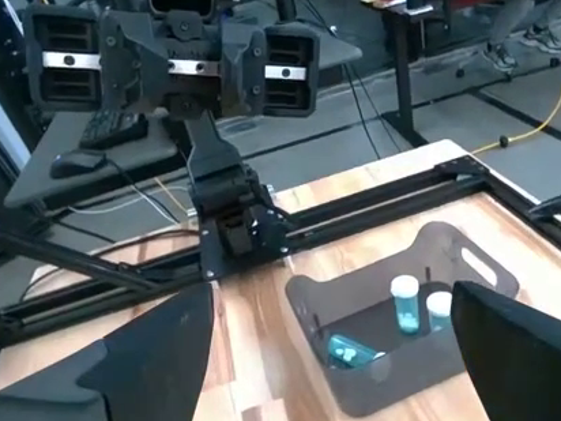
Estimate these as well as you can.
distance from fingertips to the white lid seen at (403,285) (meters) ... 0.345
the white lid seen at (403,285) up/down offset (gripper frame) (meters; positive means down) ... 0.156
